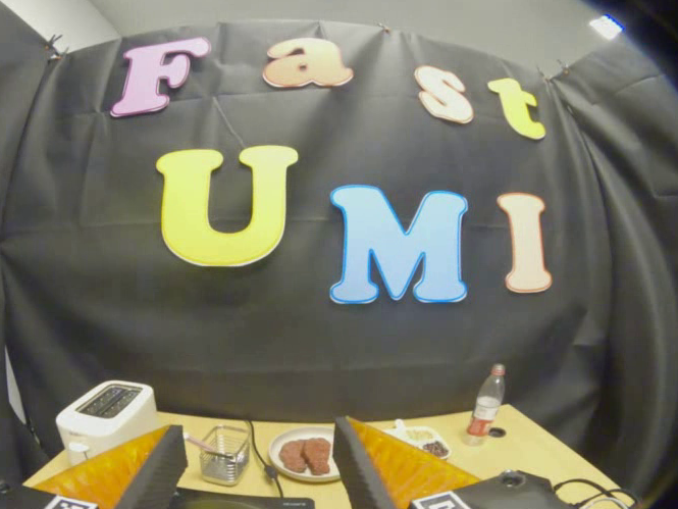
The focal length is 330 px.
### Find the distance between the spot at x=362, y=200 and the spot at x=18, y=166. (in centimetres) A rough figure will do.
roughly 101 cm

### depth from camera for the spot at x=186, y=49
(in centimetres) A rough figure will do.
75 cm, roughly.

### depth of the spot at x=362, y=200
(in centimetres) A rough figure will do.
78 cm.

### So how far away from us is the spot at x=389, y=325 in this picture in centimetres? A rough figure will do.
It's 80 cm away.

